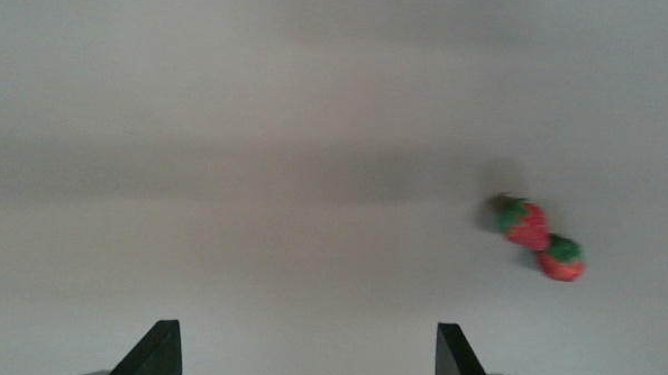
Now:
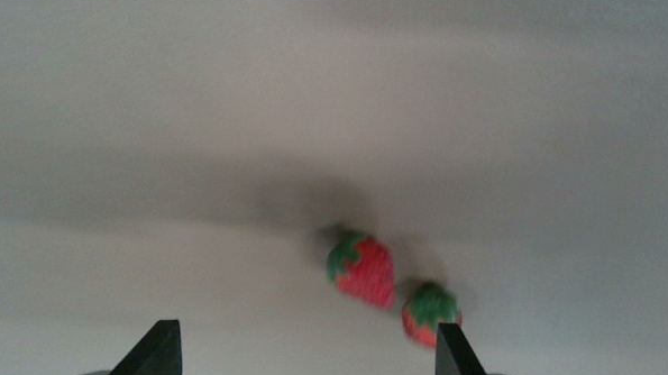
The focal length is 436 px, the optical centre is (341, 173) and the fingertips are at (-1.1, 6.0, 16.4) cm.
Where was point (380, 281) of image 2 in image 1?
[542, 228]
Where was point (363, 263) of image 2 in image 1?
[532, 216]
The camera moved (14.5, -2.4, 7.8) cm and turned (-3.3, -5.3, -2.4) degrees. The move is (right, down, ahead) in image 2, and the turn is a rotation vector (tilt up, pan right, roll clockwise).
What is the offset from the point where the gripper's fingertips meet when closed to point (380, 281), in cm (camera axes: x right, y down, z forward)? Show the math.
Same point in image 1: (542, 228)
Lens distortion: small
Corrected for the turn = (542, 228) rotated by (3.3, 5.3, 2.4) degrees = (590, 214)
Disparity in x = 590 − 380 = 210 px
Pixels from centre = 590 − 341 = 249 px
Depth = (focal length × move right − pixels from centre × move ahead) / disparity = (436 × 14.5 − 249 × 7.8) / 210 = (6322 − 1942.2) / 210 = 4379.8 / 210 = 20.9 cm
Right of the camera = (x − centre x) × depth / focal length = (380 − 341) × 20.9 / 436 = 1.9 cm
Down from the camera = (y − centre y) × depth / focal length = (281 − 173) × 20.9 / 436 = 5.2 cm
Offset = (right, down, depth) − fingertips = (1.9, 5.2, 20.9) − (-1.1, 6.0, 16.4) = (3.0, -0.8, 4.5) cm
Would closing now pinch that exact spot? no
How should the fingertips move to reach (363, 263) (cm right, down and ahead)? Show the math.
Same point in image 1: (532, 216)
Lens distortion: small
Corrected for the turn = (532, 216) rotated by (3.3, 5.3, 2.4) degrees = (580, 201)
Disparity in x = 580 − 363 = 217 px
Pixels from centre = 580 − 341 = 239 px
Depth = (focal length × move right − pixels from centre × move ahead) / disparity = (436 × 14.5 − 239 × 7.8) / 217 = (6322 − 1864.2) / 217 = 4457.8 / 217 = 20.5 cm
Right of the camera = (x − centre x) × depth / focal length = (363 − 341) × 20.5 / 436 = 1.0 cm
Down from the camera = (y − centre y) × depth / focal length = (263 − 173) × 20.5 / 436 = 4.2 cm
Offset = (right, down, depth) − fingertips = (1.0, 4.2, 20.5) − (-1.1, 6.0, 16.4) = (2.1, -1.8, 4.1) cm
Would closing now pinch that exact spot? no
